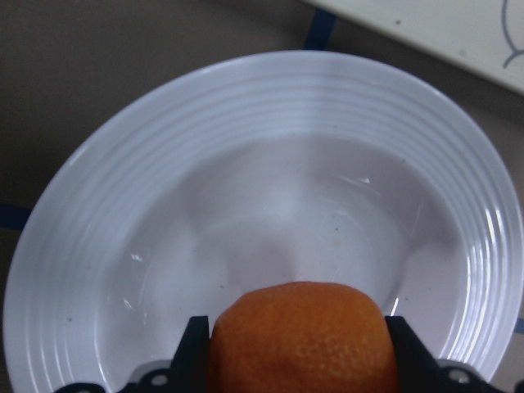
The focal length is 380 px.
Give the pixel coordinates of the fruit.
<299, 339>
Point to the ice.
I'd need a view that shows the ice, and this one doesn't.
